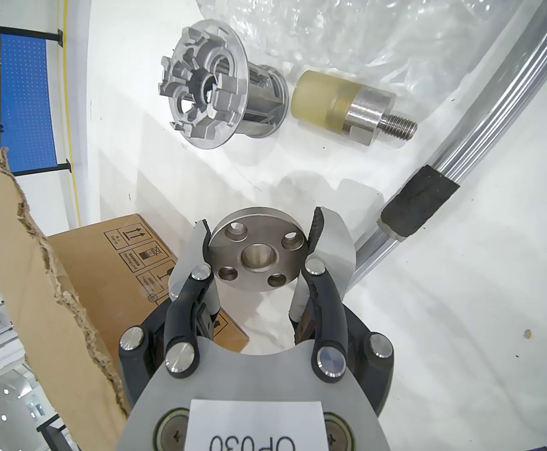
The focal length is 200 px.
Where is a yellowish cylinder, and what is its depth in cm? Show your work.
Location: (337, 106)
Endpoints: (294, 91), (414, 131)
Size in pixels = √((414 − 294)² + (131 − 91)²) = 126 px
Real size ≈ 6.1 cm
Depth = focal length × real size / size in pixels = 200 × 6.1 / 126 = 9.7 cm
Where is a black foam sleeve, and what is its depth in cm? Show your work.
Location: (416, 206)
Endpoints: (386, 233), (442, 174)
Size in pixels = √((442 − 386)² + (233 − 174)²) = 81 px
Real size ≈ 3.8 cm
Depth = focal length × real size / size in pixels = 200 × 3.8 / 81 = 9.4 cm
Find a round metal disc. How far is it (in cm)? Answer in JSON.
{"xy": [258, 256], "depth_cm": 11.4}
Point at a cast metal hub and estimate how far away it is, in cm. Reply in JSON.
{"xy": [213, 111], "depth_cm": 9.1}
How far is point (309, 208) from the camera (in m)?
0.14
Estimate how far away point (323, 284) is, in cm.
7.8
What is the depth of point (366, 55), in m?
0.10
